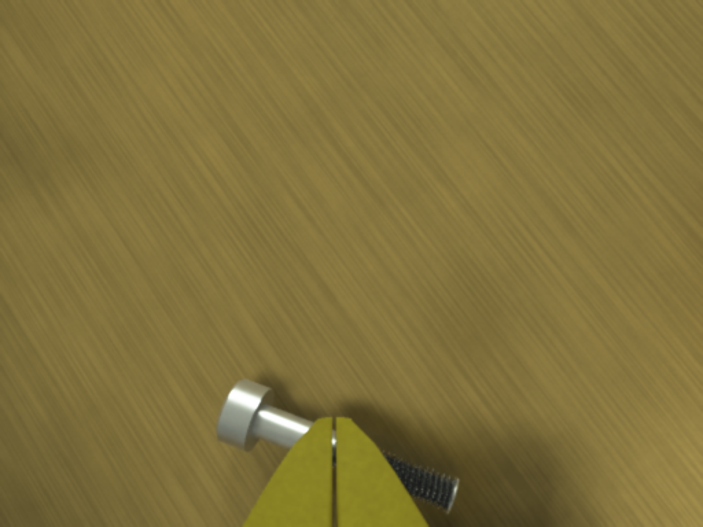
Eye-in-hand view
Input: Distance of the bolt located at [283, 428] from camera < 10 cm? Write 1 for yes and 0 for no.
Output: 0
Input: Quick one: depth of pixel [522, 107]? Round it. Tell me briefly.
Output: Roughly 18 cm from the viewpoint.
Input: Range to pixel [534, 133]? Round it. Tell me briefly.
Output: Maybe 18 cm.
